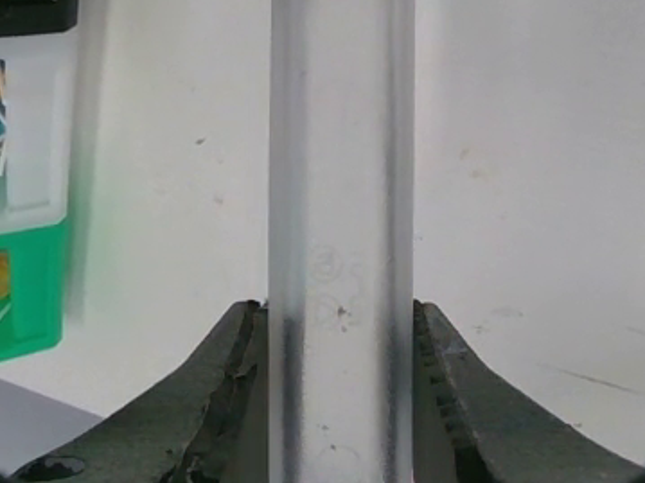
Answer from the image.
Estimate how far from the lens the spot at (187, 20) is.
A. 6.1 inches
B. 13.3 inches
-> B
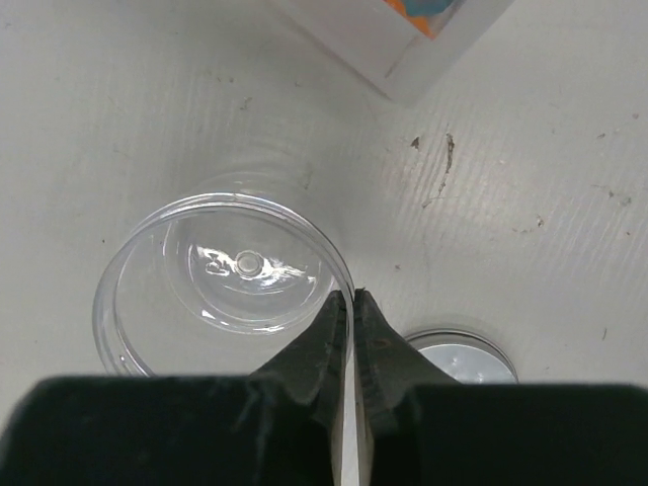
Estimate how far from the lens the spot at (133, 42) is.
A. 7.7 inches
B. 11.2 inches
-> A
